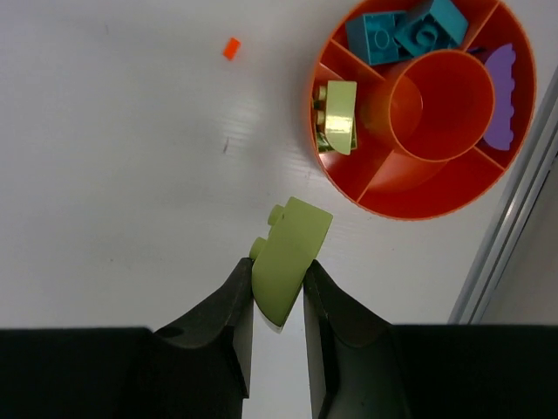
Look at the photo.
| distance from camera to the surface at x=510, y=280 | 14.7 inches |
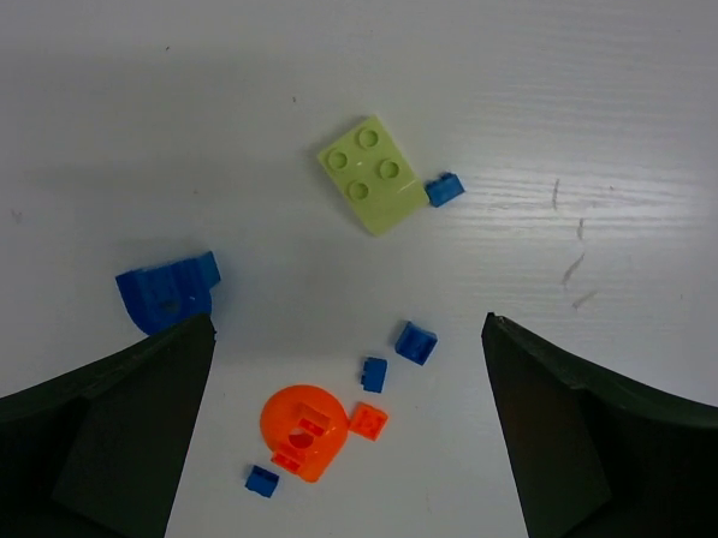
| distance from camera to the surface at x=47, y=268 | 9.4 inches |
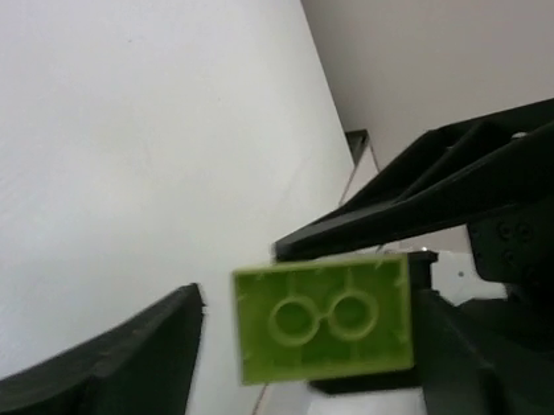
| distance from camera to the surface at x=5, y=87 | 12.7 inches |
